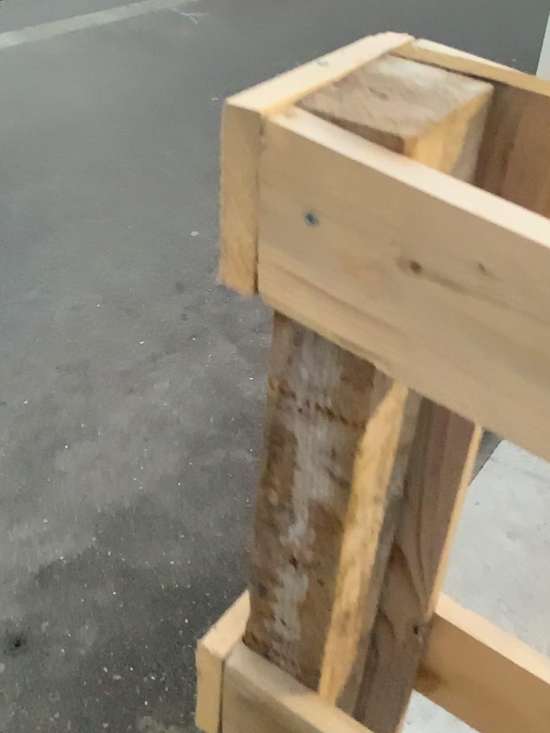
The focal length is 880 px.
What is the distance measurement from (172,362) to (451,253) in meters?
1.81

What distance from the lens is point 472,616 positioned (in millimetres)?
894

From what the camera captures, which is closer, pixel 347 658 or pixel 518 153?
pixel 518 153

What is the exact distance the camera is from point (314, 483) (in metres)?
0.67

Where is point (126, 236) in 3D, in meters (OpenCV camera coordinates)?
(-0.48, -0.42, 2.83)

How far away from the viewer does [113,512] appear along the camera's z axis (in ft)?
5.88

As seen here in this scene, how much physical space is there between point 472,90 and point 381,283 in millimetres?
149

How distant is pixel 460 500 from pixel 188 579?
23.5 inches

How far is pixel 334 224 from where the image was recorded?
1.69 ft

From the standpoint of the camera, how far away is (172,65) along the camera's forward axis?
4.36m

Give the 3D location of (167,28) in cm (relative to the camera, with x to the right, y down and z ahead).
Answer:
(-60, -190, 488)

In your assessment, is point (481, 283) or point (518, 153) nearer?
point (481, 283)

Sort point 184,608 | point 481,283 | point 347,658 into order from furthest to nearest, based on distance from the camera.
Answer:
point 184,608, point 347,658, point 481,283

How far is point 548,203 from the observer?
0.61 meters

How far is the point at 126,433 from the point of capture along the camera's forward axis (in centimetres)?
201

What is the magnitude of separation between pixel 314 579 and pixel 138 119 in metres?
3.31

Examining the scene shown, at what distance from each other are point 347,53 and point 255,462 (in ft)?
4.39

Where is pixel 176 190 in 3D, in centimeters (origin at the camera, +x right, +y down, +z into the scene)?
(-35, -63, 315)

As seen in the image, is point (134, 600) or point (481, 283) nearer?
point (481, 283)

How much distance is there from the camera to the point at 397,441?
2.17ft

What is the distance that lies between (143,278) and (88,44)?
257 centimetres

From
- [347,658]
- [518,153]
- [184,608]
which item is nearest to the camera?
[518,153]

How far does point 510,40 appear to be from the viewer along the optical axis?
336 centimetres
